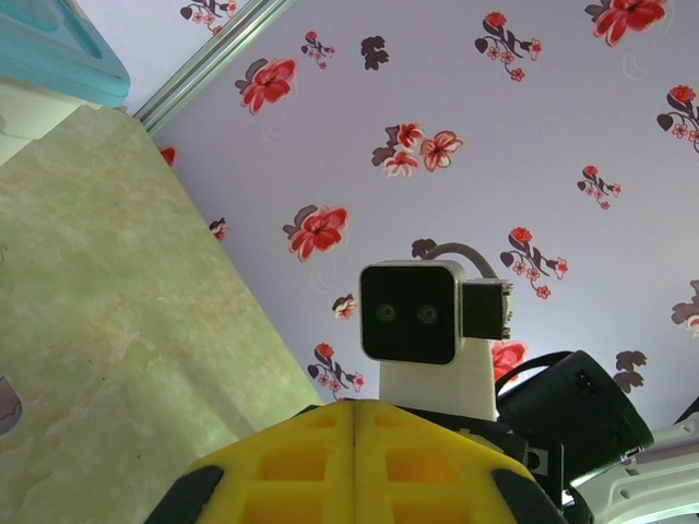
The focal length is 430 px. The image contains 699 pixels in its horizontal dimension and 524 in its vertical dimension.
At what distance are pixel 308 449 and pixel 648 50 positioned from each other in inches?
31.05

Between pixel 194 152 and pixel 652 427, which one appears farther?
pixel 194 152

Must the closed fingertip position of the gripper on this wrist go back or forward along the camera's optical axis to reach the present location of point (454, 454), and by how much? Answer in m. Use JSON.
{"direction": "back", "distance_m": 0.027}

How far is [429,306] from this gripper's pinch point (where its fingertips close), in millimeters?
79

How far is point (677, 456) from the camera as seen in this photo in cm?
31.0

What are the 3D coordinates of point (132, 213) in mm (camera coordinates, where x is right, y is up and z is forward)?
(-281, 63, 553)

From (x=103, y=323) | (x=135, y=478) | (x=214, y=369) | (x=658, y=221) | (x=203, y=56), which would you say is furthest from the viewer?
(x=203, y=56)

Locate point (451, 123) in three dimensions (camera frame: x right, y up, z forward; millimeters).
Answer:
(164, 222, 689)

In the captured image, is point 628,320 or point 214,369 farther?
point 628,320

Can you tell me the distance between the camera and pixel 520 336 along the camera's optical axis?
0.67m

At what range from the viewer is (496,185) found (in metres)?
0.68

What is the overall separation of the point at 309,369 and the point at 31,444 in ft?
1.61

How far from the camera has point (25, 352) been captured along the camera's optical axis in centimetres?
32.0

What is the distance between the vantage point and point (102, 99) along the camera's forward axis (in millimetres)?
293

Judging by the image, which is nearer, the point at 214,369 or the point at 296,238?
the point at 214,369

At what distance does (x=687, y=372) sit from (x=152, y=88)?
97.3 centimetres

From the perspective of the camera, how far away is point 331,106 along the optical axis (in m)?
0.73

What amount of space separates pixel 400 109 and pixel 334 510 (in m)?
0.72

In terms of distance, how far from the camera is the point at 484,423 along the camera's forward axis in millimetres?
155

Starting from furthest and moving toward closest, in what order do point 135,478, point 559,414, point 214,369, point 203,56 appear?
point 203,56, point 214,369, point 135,478, point 559,414

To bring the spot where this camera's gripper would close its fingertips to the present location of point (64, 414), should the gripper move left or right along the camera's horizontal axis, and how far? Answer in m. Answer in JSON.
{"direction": "left", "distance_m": 0.212}

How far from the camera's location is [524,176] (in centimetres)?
66.5

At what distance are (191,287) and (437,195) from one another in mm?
400

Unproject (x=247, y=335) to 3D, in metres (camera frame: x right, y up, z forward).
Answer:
(-0.143, -0.104, 0.601)

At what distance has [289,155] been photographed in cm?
75.1

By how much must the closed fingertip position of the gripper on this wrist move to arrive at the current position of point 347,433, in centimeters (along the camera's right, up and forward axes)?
(-0.1, 0.0, -2.1)

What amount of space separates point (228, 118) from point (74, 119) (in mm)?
260
